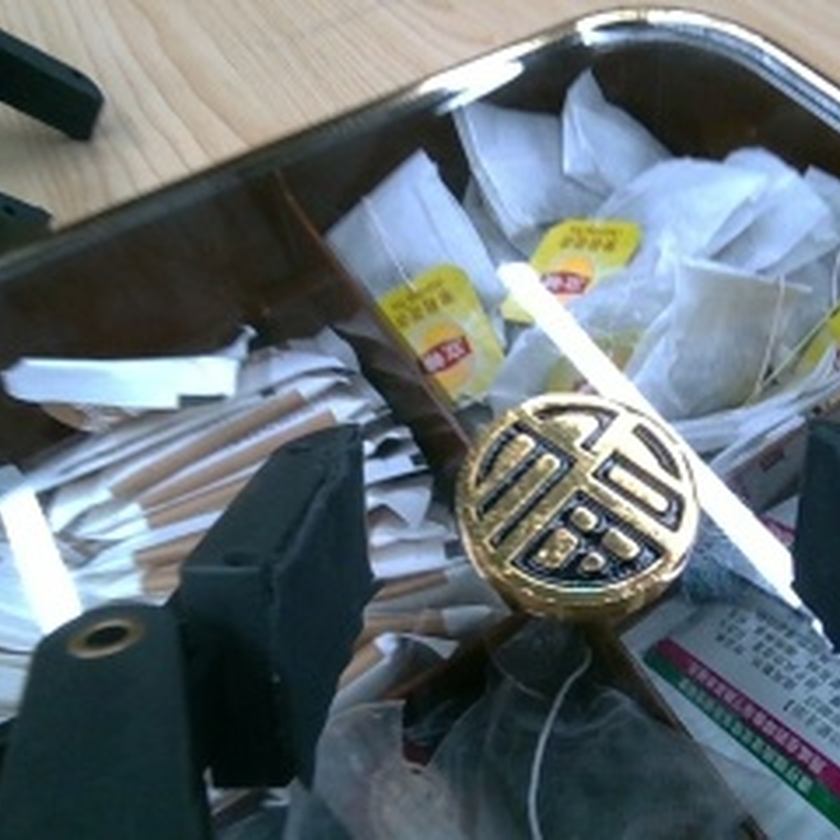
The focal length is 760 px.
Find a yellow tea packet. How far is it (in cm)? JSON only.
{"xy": [432, 306], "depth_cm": 18.2}
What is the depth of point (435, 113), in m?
0.195
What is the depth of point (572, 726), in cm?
11.4
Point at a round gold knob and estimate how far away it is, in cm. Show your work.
Position in the image: (575, 502)
Edges: (460, 507), (698, 507)
Span in pixels = 698 − 460 = 238 px
Physical span ≈ 2.9 cm
Depth = focal length × physical span ÷ span in pixels = 760 × 2.9 ÷ 238 = 9.3 cm
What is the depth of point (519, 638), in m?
0.125
